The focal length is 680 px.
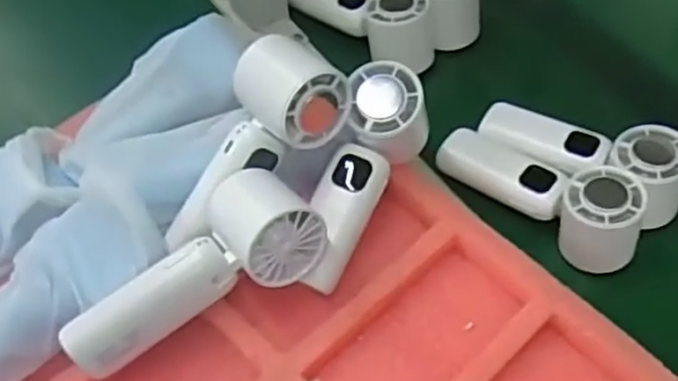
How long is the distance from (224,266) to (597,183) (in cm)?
24.9

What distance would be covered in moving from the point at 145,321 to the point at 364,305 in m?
0.13

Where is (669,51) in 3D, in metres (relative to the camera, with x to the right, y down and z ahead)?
(0.292, -0.123, 0.589)

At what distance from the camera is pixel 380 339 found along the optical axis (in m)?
0.43

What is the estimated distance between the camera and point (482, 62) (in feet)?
1.96

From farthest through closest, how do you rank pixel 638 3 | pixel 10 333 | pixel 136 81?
pixel 638 3 > pixel 136 81 > pixel 10 333

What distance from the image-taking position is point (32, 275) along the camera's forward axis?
1.328ft

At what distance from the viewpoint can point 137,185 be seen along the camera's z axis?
428mm

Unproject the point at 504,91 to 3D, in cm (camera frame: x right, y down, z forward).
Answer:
(14.0, -8.3, 57.4)

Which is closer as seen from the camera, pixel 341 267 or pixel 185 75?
pixel 341 267

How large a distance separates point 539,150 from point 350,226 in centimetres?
15.6

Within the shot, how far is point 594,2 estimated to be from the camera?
25.15 inches

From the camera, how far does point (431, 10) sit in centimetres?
56.0

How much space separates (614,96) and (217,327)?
14.73 inches

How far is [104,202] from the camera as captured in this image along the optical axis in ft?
1.37

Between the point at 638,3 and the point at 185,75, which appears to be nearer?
the point at 185,75

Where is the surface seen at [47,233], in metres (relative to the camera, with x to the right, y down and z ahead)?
(-0.168, 0.026, 0.411)

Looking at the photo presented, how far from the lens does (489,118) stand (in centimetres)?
52.6

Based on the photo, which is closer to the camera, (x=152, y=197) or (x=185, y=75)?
(x=152, y=197)

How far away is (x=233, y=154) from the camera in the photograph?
1.412 feet

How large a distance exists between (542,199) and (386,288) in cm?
13.2

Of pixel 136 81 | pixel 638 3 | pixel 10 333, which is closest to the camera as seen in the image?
pixel 10 333

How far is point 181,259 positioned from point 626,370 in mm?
273
